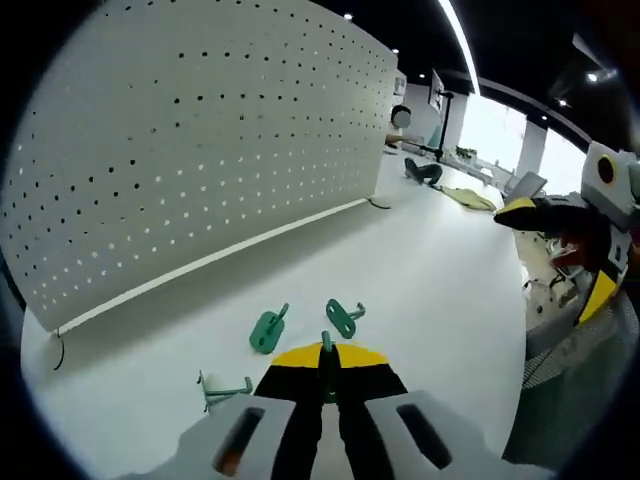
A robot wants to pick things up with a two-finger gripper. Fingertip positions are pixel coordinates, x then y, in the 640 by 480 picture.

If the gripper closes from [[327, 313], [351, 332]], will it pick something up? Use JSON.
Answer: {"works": false, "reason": "too_narrow"}

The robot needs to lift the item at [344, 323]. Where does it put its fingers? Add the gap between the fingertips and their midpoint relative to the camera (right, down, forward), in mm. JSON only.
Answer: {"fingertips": [[322, 304], [359, 341]], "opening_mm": 57, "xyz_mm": [14, 77, 201]}

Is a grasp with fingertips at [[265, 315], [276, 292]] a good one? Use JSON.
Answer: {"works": false, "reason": "slips"}

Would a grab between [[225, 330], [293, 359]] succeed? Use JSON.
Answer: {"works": false, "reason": "slips"}

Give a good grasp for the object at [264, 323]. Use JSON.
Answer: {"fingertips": [[246, 321], [295, 339]]}

